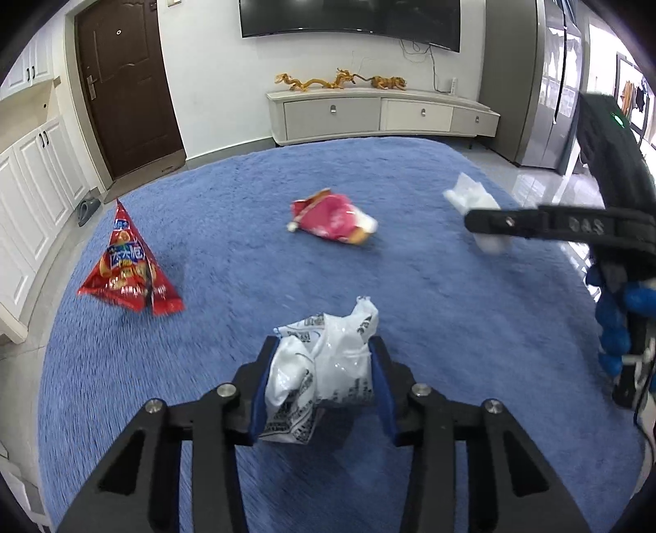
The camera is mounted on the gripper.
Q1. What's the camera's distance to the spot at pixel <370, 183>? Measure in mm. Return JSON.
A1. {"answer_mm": 262}

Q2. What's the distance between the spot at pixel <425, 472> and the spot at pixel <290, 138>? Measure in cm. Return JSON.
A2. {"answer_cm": 145.8}

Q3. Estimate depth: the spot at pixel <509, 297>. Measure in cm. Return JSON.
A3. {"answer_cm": 15.9}

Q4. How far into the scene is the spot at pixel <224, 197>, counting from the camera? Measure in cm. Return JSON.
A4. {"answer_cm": 25.9}

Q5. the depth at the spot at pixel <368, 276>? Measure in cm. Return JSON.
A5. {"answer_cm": 17.8}

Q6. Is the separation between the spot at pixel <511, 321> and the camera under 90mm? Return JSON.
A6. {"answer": false}

